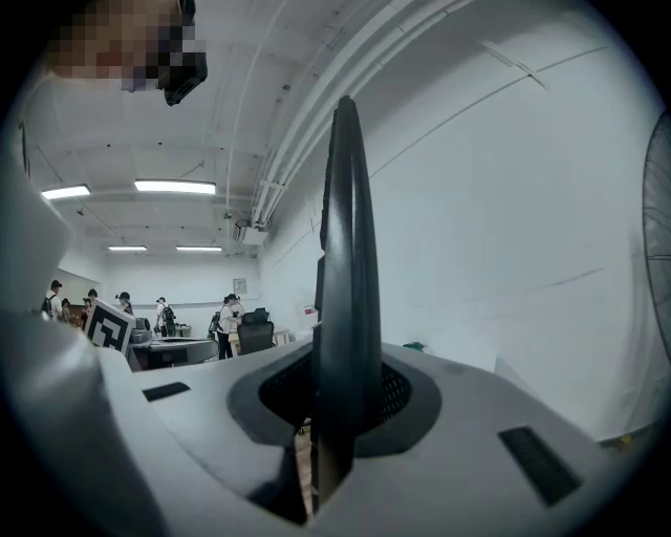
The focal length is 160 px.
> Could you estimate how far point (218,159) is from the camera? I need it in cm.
about 212 cm
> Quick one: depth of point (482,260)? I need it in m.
about 0.62 m
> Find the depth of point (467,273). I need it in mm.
about 684 mm
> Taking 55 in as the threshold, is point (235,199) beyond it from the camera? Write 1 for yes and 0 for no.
1
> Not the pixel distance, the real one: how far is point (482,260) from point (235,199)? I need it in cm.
about 423 cm
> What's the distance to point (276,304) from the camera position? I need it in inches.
about 155 in
